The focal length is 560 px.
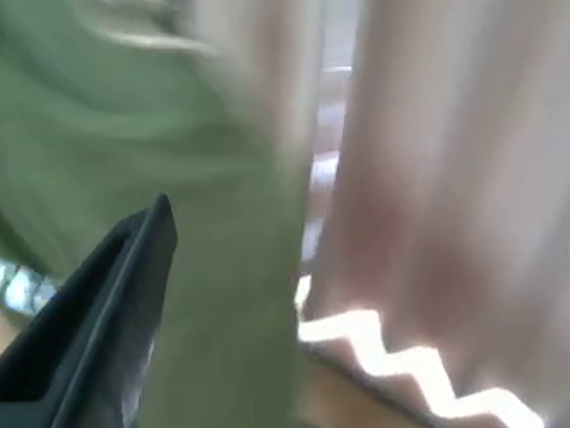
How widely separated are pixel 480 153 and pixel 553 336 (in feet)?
1.318

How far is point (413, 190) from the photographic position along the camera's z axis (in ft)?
3.085

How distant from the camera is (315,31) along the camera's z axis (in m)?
0.832

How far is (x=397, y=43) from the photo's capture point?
0.793 metres

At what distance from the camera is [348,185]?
1.025 m

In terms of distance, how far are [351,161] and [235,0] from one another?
0.320 m

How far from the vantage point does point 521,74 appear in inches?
28.25

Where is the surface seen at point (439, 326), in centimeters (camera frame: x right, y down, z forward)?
(31.9, 23.3, 111.8)

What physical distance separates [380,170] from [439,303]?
0.314 m

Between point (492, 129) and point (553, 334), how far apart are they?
0.433 m

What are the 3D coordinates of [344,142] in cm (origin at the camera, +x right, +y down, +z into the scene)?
(10.5, -12.1, 96.6)

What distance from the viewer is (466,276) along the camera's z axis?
994 mm

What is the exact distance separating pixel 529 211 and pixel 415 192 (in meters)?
0.192

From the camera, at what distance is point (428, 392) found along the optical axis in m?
1.167

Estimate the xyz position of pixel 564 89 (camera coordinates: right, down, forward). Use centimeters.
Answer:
(35.9, -16.0, 69.7)

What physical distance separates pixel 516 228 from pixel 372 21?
0.392 metres

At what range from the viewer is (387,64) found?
2.709 ft

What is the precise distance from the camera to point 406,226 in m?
1.000
